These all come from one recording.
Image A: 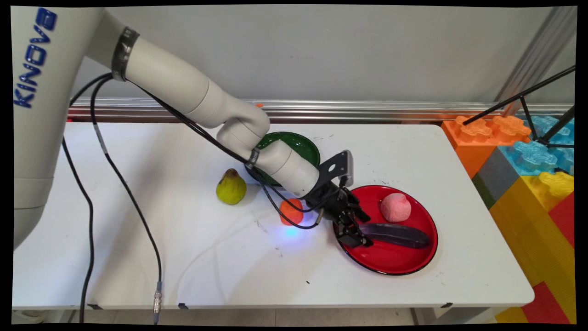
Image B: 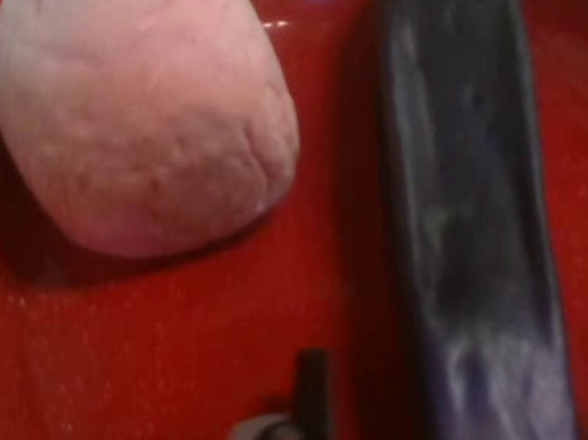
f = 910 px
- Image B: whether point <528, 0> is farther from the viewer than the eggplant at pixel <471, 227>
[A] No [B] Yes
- [B] Yes
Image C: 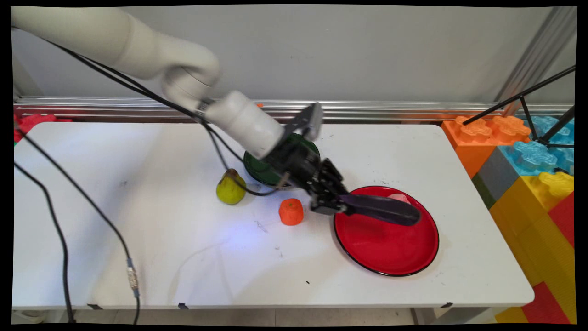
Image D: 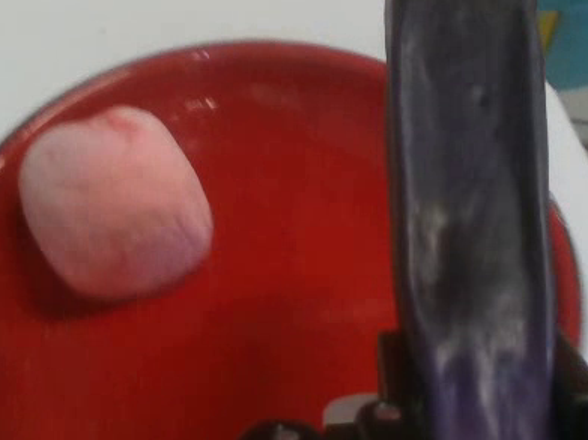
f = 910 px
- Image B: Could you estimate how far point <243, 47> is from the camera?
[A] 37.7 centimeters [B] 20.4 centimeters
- [B] 20.4 centimeters
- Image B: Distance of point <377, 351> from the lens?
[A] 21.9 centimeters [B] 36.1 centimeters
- [A] 21.9 centimeters
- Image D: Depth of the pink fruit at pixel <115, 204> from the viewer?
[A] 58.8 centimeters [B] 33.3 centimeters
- [B] 33.3 centimeters
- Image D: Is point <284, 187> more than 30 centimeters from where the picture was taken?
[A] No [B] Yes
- [B] Yes
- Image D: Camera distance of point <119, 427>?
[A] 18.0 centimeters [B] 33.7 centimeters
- [B] 33.7 centimeters
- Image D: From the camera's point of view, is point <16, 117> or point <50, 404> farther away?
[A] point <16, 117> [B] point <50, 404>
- [A] point <16, 117>
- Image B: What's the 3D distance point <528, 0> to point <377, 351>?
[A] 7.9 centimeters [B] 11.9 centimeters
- [B] 11.9 centimeters
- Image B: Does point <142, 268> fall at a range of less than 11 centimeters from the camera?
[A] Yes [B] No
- [B] No
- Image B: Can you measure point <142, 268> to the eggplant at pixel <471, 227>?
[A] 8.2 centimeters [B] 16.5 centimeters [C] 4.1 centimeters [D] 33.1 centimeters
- [A] 8.2 centimeters
